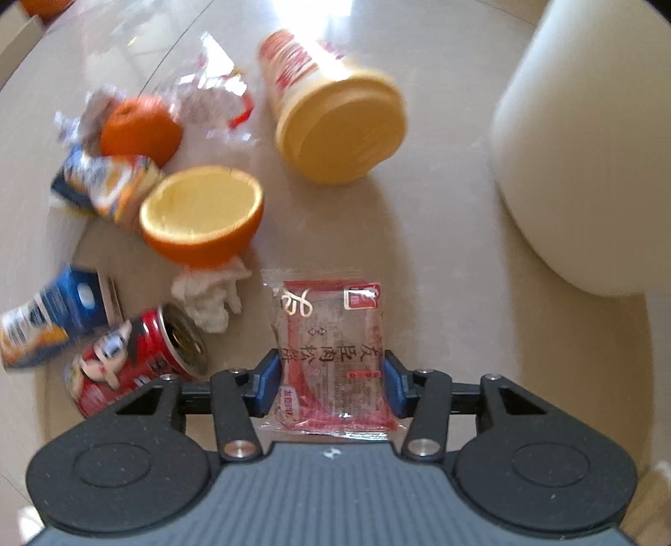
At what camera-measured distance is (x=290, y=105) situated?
0.532 feet

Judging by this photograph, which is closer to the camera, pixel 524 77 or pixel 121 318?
pixel 524 77

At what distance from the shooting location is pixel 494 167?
23.4cm

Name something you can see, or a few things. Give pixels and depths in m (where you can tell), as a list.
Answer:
- floor [440, 252]: 0.225 m
- red snack wrapper [331, 357]
- yellow-lidded cup [336, 114]: 0.162 m

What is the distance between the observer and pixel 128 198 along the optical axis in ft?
0.526

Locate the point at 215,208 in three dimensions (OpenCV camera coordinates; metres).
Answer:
(-0.072, -0.046, 0.184)

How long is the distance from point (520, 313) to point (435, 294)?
0.075m

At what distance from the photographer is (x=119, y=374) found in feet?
0.453

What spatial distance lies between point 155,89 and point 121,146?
0.413ft

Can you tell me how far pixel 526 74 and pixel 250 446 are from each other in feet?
0.804

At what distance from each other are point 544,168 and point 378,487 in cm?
21.2

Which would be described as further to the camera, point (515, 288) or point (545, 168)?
point (515, 288)

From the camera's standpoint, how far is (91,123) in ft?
0.606

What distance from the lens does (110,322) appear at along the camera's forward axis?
0.571 ft

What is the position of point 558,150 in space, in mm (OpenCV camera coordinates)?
(142, -82, 144)

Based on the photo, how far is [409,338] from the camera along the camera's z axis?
211mm

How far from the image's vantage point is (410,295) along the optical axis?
0.219 meters

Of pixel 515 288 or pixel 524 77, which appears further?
pixel 515 288
